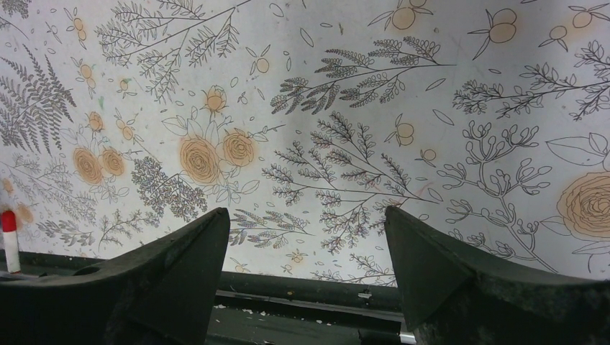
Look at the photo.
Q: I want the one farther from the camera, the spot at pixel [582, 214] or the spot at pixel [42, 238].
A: the spot at pixel [42, 238]
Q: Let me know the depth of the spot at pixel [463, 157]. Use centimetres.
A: 17.6 centimetres
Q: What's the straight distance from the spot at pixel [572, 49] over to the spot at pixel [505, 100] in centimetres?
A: 3.3 centimetres
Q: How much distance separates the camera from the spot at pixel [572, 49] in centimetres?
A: 14.2 centimetres
